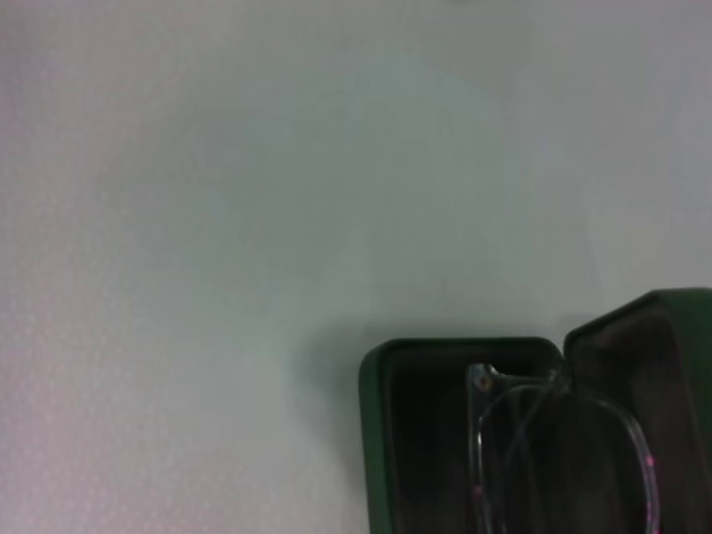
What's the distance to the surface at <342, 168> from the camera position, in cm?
25 cm.
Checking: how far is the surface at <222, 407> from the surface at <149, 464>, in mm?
25 mm.
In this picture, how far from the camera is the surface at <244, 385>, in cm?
21 cm.
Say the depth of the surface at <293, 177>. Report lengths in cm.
24 cm.
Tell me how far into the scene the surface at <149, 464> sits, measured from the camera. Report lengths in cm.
20 cm.
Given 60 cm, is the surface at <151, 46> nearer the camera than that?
Yep.
